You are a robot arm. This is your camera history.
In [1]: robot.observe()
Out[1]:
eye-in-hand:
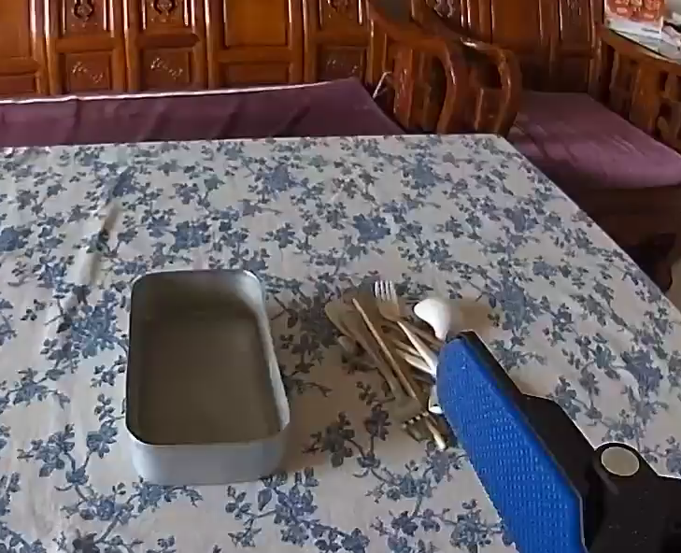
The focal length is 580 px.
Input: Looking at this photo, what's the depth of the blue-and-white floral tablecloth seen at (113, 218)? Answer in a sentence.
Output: That's 0.695 m.
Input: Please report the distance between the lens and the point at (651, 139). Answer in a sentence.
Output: It's 1.391 m away.
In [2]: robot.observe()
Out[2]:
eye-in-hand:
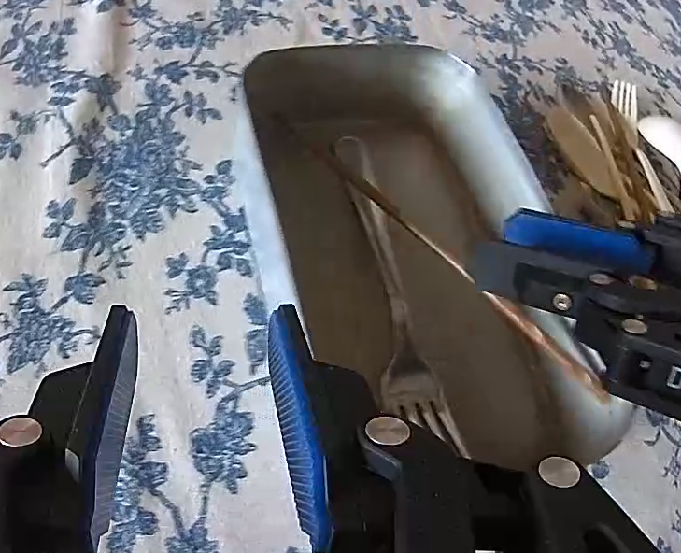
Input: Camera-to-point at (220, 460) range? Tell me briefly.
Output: Approximately 0.210 m.
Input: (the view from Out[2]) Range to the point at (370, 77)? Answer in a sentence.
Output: It's roughly 0.280 m from the lens.
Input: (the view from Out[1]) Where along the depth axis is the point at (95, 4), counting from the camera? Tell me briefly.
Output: Maybe 1.290 m.
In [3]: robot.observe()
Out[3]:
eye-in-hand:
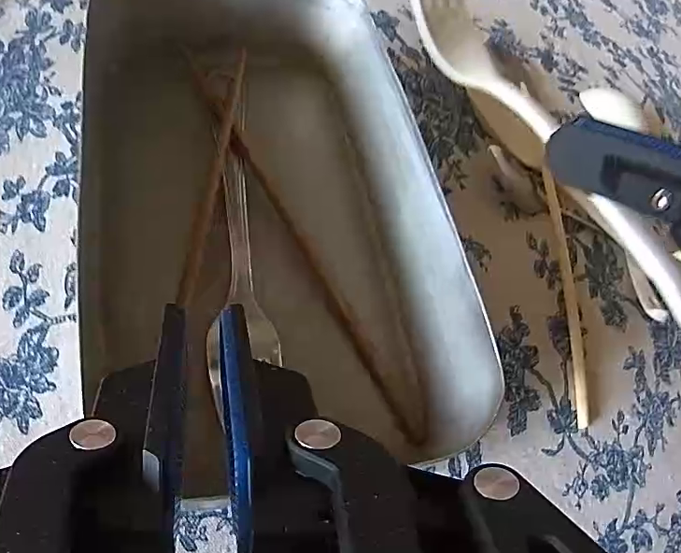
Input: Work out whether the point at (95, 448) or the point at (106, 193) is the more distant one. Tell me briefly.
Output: The point at (106, 193), by depth.
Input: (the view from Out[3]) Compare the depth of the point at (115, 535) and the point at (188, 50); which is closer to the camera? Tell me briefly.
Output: The point at (115, 535), I think.
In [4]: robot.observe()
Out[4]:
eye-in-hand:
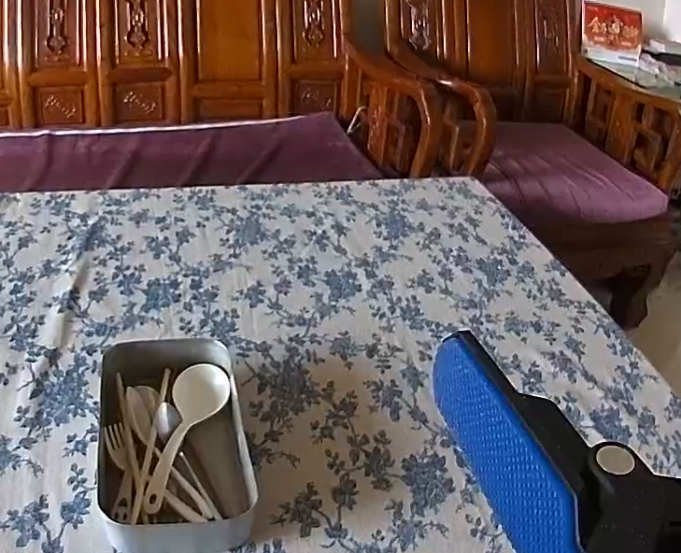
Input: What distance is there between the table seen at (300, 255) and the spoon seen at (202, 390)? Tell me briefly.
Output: Roughly 0.299 m in a straight line.
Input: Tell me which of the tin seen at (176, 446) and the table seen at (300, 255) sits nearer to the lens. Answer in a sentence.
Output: The tin is in front.
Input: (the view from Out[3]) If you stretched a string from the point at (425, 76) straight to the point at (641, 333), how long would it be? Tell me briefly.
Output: Straight line: 0.183 m.
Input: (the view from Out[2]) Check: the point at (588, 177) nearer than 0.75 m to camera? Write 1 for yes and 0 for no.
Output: 1
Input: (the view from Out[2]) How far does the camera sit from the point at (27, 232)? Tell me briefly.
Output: Estimated at 0.232 m.
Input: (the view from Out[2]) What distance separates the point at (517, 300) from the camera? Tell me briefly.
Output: Somewhere near 0.185 m.
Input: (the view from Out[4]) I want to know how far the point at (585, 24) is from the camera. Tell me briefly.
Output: Roughly 1.698 m from the viewpoint.
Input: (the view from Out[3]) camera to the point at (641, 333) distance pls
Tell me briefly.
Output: About 0.270 m.
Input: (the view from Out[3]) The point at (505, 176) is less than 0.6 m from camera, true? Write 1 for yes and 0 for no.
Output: 1
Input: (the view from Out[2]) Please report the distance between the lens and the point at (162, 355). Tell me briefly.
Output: About 0.223 m.
